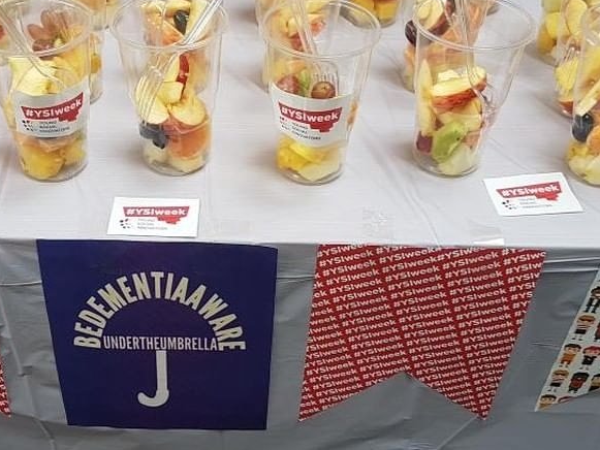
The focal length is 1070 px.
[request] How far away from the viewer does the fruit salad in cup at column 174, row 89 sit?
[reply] around 83.5 cm
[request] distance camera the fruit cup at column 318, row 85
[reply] around 81.4 cm
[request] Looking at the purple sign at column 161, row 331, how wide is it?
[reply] around 18.8 cm
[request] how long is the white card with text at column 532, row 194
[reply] around 7.3 cm
